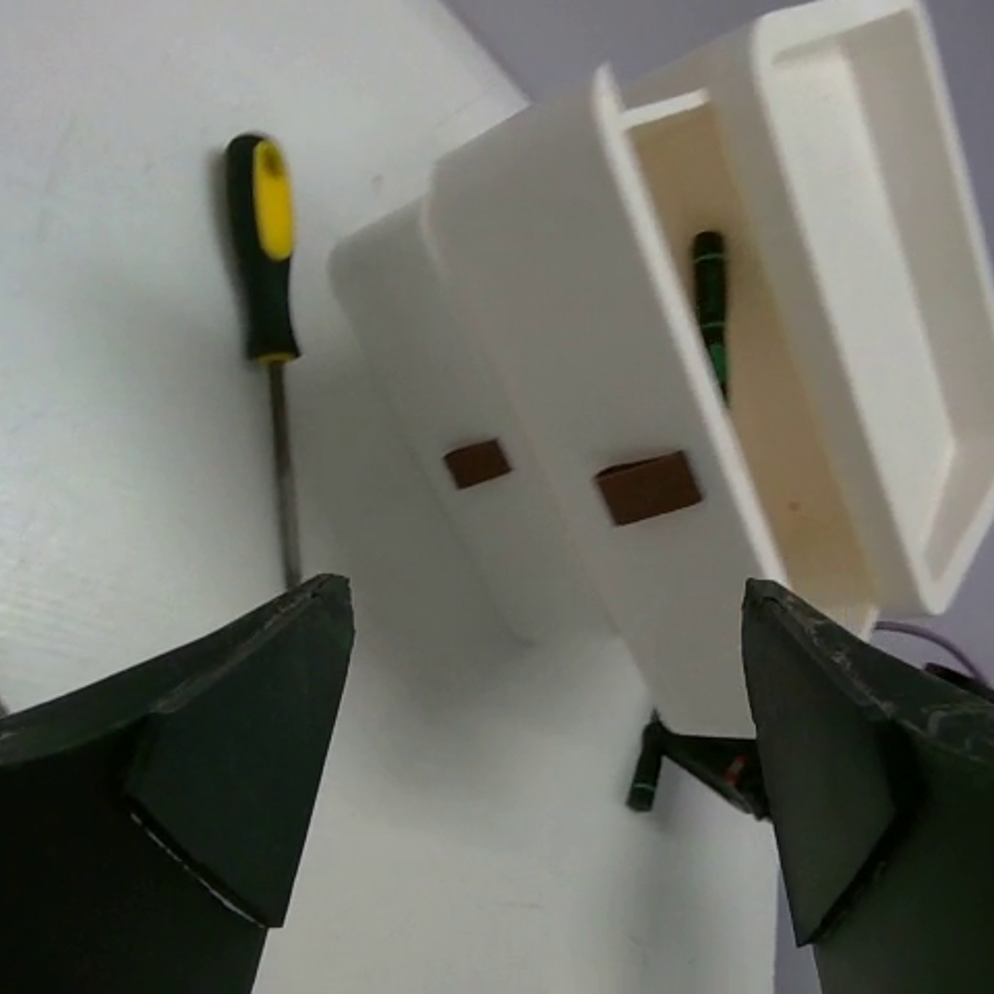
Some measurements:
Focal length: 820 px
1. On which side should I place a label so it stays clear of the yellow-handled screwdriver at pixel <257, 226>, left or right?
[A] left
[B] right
[B]
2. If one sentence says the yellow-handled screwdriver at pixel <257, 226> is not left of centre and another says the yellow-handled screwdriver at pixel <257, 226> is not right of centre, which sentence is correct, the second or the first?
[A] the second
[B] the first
[A]
